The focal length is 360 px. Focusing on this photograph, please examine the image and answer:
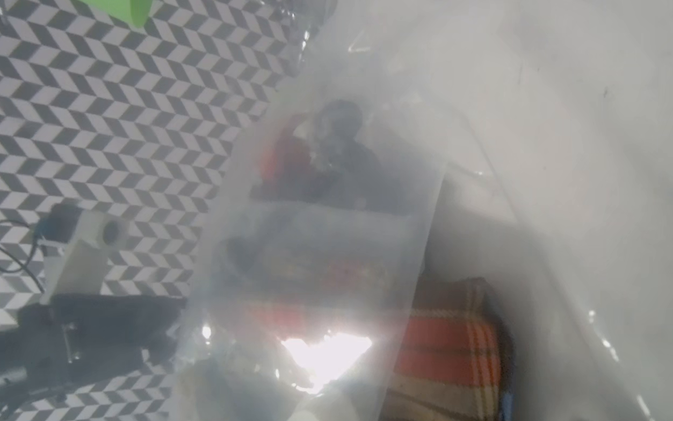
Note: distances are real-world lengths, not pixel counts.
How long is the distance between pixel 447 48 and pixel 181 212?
60.9cm

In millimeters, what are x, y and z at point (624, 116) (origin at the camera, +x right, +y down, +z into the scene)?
(64, -19, 73)

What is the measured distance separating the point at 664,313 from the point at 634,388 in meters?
0.016

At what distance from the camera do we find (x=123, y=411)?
662mm

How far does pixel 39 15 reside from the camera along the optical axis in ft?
1.847

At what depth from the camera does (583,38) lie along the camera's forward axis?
0.085 m

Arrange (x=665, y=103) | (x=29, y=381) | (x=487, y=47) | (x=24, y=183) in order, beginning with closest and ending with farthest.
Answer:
(x=665, y=103)
(x=487, y=47)
(x=29, y=381)
(x=24, y=183)

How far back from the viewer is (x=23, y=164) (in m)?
0.583

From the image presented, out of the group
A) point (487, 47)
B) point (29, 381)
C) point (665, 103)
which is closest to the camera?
point (665, 103)

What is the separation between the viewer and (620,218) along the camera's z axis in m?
0.071

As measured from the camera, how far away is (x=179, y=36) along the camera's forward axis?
625mm

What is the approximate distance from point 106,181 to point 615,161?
0.688 meters

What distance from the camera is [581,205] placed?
0.080 m

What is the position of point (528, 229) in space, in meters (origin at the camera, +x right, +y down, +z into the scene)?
(0.054, 0.005, 0.094)

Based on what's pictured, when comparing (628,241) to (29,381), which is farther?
(29,381)

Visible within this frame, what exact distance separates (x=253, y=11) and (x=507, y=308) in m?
0.661

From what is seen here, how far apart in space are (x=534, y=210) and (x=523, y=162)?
1.5 cm

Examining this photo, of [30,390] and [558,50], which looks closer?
[558,50]

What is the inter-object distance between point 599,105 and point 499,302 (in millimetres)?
55

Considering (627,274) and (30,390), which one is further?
(30,390)

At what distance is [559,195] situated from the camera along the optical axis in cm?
8.6

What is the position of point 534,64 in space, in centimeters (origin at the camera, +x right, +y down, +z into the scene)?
(5.7, -3.9, 10.0)

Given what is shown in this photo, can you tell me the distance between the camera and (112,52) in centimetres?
60.1
